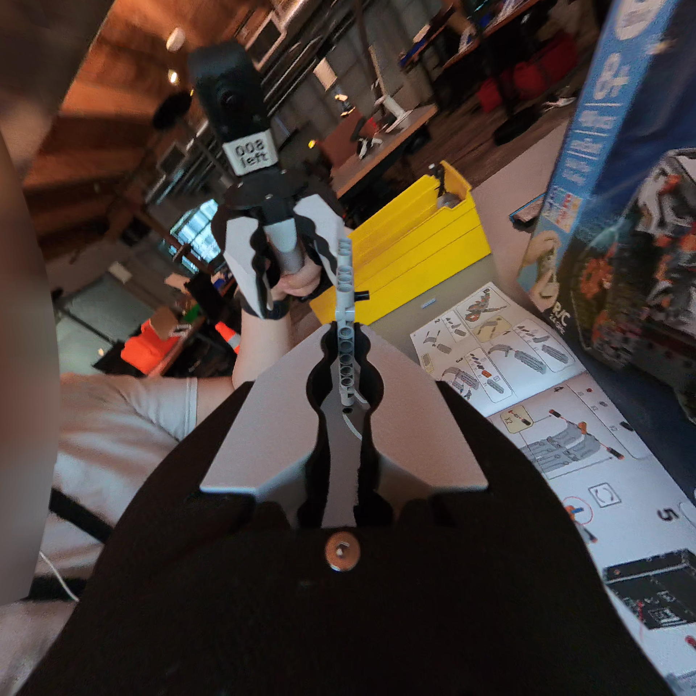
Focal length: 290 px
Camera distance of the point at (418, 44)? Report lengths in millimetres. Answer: I'd estimate 4643 millimetres.
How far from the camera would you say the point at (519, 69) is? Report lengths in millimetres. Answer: The point at (519, 69) sits about 2810 millimetres away.
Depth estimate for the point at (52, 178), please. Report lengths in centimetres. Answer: Roughly 412.3 centimetres from the viewpoint.
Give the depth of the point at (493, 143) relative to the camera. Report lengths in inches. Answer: The point at (493, 143) sits about 110.0 inches away.
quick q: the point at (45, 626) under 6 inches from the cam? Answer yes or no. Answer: no
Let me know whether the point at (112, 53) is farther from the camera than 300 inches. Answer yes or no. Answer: no
